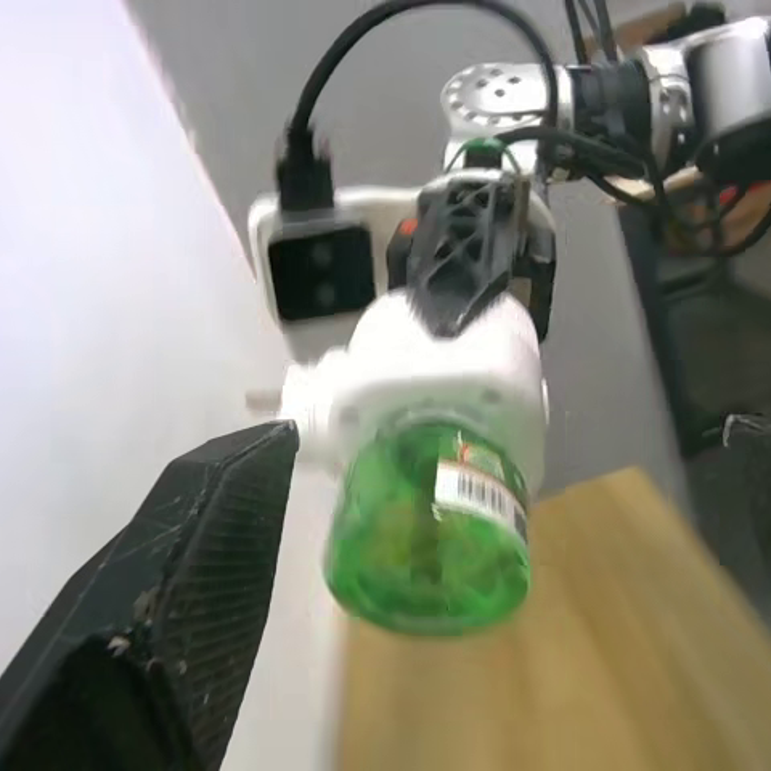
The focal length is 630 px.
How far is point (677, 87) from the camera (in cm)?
31.1
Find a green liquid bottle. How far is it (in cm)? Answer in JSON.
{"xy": [428, 558], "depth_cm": 12.4}
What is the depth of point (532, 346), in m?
0.161
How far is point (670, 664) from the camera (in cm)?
40.0
